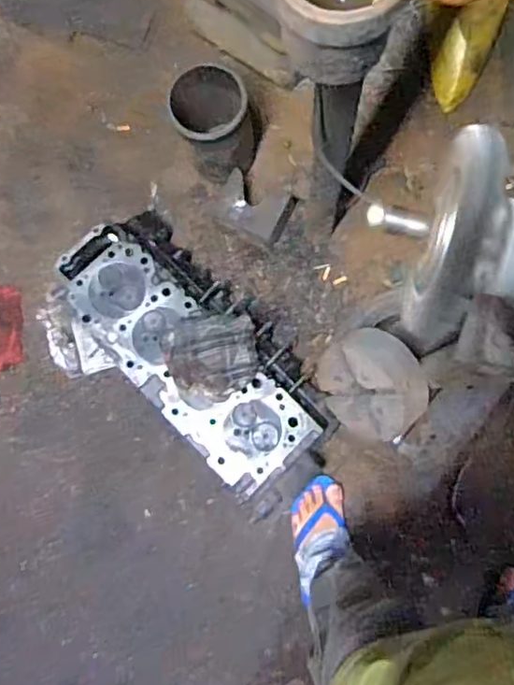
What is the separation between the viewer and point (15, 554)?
4.566 feet

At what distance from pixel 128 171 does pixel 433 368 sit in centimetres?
89.2

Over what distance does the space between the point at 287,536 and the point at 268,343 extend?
0.407 m

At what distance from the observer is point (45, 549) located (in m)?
1.395

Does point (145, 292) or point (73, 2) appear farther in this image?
point (73, 2)

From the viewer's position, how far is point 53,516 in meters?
1.405

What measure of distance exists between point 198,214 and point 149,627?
897mm

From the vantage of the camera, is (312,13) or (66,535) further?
(66,535)

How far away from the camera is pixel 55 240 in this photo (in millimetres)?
1488

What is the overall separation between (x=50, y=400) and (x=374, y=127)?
38.20 inches

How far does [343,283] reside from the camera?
1.394 m

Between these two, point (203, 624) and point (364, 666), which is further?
point (203, 624)

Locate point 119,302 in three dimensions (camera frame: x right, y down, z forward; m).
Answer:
(-0.273, -0.081, 1.241)

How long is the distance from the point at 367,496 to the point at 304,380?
0.986 ft

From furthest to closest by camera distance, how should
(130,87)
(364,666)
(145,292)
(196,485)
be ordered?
(130,87)
(196,485)
(145,292)
(364,666)

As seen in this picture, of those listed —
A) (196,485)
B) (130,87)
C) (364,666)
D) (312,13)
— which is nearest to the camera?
(312,13)

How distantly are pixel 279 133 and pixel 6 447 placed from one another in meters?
0.938

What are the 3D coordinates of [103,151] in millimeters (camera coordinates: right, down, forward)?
(-383, -476, 1539)

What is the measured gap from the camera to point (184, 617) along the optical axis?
134.0cm

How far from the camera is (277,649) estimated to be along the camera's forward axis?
1308 mm

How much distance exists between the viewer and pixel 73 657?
1.352 m

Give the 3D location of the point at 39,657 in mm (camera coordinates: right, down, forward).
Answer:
(-458, 662, 1358)

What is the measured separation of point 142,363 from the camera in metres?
1.218
